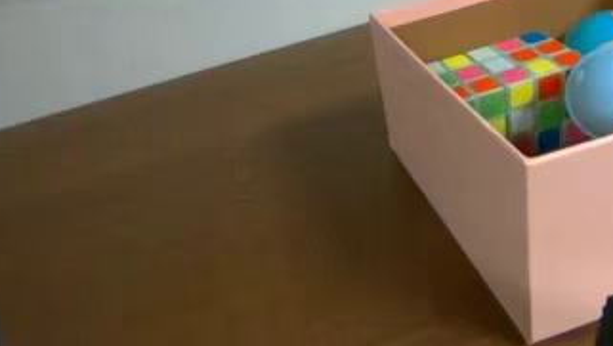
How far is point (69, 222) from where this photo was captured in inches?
17.59

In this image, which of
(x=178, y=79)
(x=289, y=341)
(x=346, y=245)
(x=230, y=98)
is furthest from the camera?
(x=178, y=79)

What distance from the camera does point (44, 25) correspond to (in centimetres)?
56.0

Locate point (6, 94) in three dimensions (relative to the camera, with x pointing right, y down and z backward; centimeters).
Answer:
(-28.7, -7.5, -58.6)

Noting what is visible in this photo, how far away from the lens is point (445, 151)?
31.9 centimetres

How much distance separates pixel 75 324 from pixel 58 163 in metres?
0.200

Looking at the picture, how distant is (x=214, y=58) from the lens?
613mm

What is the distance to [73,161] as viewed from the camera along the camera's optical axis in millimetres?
516

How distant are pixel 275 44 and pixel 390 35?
0.931 ft

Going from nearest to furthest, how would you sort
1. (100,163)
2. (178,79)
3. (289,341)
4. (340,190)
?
(289,341) → (340,190) → (100,163) → (178,79)

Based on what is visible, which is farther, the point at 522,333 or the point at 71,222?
the point at 71,222

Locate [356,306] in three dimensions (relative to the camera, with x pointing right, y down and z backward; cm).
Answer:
(2.6, 6.9, -33.1)

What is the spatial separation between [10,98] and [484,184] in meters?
0.482

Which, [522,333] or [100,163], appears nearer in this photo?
[522,333]

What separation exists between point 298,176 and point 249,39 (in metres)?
0.228

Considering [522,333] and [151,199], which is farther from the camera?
[151,199]

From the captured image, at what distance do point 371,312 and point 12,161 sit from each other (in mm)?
368

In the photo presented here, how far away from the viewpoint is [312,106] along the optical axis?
51.0cm

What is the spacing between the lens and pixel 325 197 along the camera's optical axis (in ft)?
1.342

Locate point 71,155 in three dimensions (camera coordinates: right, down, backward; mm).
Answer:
(-199, -15, -526)

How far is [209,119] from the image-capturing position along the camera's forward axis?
52.8 cm

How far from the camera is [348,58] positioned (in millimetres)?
571

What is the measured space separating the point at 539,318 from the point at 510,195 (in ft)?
0.206
